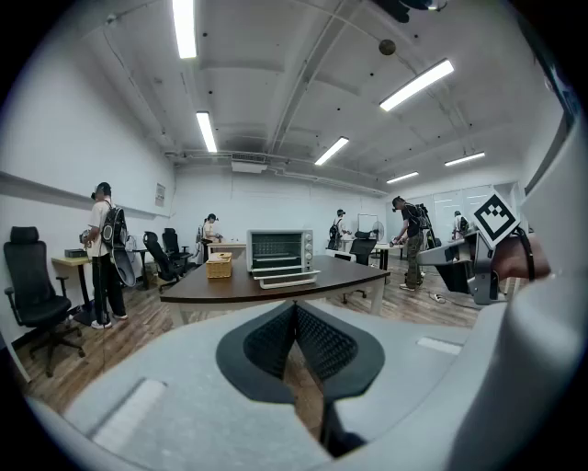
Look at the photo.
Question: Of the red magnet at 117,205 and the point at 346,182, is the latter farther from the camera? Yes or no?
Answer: not in frame

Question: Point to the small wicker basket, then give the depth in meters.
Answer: 220,266, 0.7 m

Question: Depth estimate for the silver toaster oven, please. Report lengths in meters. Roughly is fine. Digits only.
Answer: 1.1

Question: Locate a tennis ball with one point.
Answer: can't see any tennis ball

